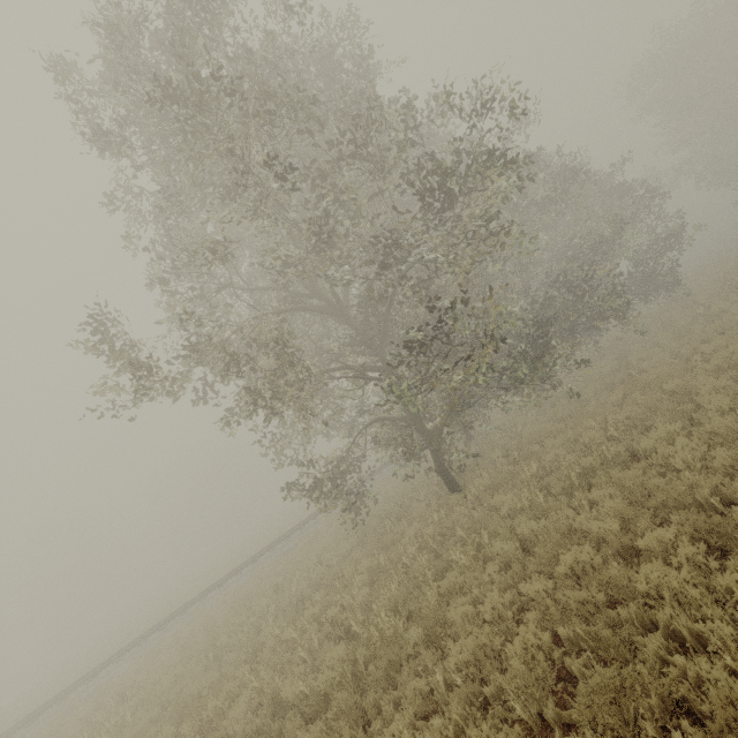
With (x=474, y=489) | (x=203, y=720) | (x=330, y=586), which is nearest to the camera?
(x=203, y=720)

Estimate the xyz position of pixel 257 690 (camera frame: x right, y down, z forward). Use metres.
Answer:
(-2.46, 7.09, 8.15)

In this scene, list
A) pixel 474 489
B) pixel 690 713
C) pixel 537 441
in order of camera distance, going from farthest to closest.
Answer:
pixel 537 441, pixel 474 489, pixel 690 713

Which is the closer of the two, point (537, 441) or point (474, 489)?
point (474, 489)

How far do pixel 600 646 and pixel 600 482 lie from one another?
4.14 meters

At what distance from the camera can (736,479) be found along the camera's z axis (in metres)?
5.85

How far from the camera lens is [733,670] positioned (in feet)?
11.8

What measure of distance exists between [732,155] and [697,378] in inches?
1340

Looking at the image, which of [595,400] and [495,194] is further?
[595,400]

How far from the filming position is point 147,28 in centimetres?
925

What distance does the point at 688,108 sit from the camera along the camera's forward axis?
1055 inches

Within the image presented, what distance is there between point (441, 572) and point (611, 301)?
1198 centimetres

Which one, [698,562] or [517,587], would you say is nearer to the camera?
[698,562]

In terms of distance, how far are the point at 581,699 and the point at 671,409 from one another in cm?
725

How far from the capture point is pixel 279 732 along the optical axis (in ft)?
22.6

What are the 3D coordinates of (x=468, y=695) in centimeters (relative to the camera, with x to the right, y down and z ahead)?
(135, 443, 500)

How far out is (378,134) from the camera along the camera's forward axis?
8875 millimetres

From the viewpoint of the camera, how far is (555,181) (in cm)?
1630
